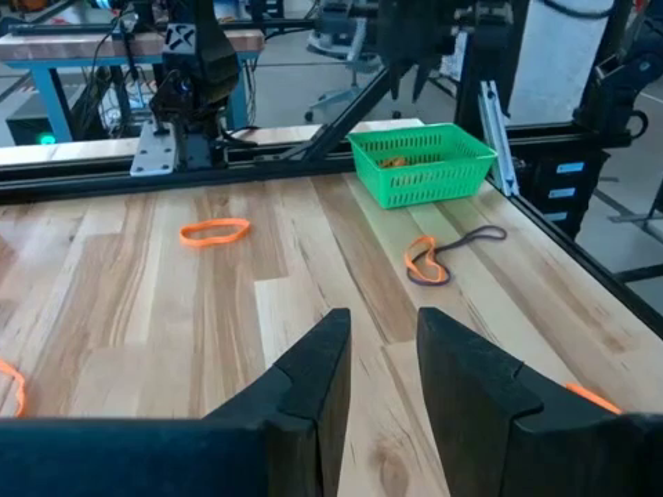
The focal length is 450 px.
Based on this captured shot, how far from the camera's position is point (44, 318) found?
377 mm

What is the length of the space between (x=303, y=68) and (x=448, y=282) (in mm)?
3929

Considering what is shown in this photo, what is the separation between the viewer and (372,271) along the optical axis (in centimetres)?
42.7

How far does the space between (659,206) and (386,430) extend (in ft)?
7.901

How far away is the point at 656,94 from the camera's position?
3656 millimetres

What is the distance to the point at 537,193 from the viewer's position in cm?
67.6

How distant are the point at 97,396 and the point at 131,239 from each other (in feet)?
0.652

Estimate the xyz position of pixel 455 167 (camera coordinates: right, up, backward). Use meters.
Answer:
(0.141, 0.092, -0.506)

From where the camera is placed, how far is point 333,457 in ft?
0.231

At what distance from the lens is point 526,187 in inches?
26.24

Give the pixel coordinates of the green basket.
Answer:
(421, 160)

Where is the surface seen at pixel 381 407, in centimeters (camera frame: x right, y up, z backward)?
(3.5, -10.9, -30.2)

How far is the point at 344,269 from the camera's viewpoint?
16.84 inches

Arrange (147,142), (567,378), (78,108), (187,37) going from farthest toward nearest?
(78,108) > (147,142) > (187,37) > (567,378)

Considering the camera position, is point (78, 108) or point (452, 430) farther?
point (78, 108)

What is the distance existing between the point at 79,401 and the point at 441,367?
30.8 centimetres

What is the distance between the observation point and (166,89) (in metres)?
0.508

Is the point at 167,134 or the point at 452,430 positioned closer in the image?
the point at 452,430
